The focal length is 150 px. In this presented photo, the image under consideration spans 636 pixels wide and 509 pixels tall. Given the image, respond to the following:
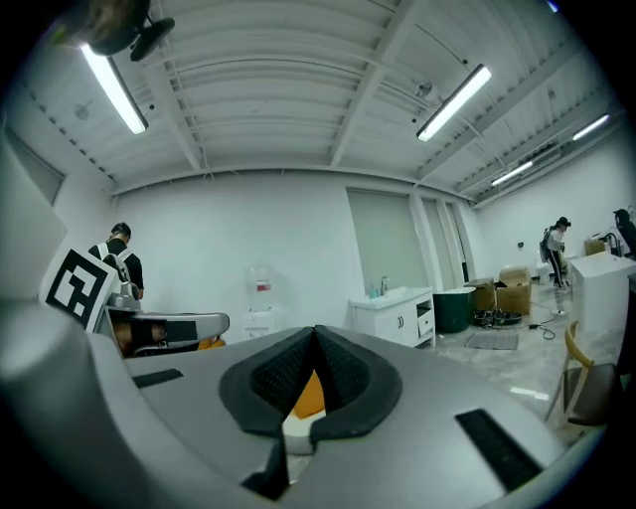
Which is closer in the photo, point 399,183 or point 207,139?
point 207,139

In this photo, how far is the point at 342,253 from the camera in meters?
1.82

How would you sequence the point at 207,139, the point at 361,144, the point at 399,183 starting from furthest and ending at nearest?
1. the point at 399,183
2. the point at 361,144
3. the point at 207,139

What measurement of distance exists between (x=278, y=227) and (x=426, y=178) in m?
2.64

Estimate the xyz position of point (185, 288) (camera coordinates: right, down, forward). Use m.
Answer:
(-1.486, 0.418, 1.317)

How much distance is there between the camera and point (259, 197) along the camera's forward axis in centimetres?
174.9

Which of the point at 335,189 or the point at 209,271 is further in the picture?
the point at 335,189

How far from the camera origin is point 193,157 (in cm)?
126.8

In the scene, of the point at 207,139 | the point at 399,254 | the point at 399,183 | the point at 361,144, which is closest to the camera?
the point at 207,139

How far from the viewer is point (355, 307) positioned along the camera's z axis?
1.61 metres

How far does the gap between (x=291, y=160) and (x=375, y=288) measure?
1.98 meters

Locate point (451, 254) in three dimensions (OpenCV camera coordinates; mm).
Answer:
(2651, 71, 2386)

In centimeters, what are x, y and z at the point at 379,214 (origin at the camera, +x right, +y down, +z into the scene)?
(95.4, -58.4, 221.0)

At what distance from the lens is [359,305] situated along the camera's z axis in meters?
1.54

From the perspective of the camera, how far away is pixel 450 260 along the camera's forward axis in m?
2.38

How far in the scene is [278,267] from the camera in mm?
1612

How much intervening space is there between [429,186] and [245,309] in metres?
3.61

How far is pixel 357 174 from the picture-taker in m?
2.19

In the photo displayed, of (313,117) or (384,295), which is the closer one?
(313,117)

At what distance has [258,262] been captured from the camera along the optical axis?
1420mm

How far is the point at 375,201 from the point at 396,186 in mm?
538

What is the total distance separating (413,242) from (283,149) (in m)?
2.43

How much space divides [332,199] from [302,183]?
46.3 centimetres
